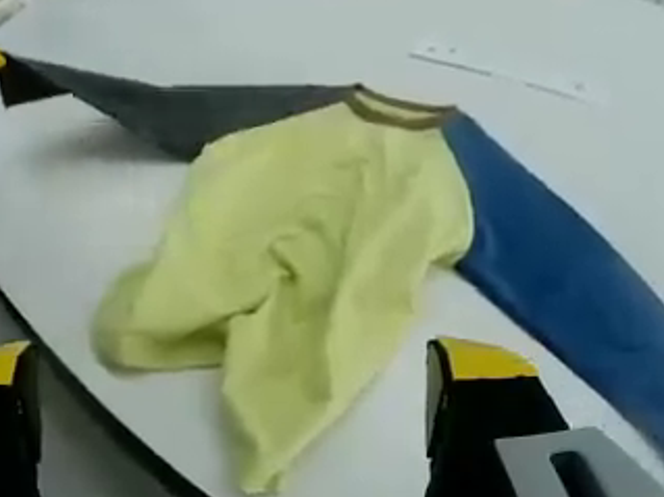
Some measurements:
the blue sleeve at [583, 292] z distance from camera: 12.9 inches
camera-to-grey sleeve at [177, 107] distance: 19.2 inches
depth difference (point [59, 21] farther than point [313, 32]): 8.0 inches
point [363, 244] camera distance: 13.6 inches
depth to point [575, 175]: 16.4 inches
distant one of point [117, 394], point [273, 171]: point [273, 171]
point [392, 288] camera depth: 12.7 inches
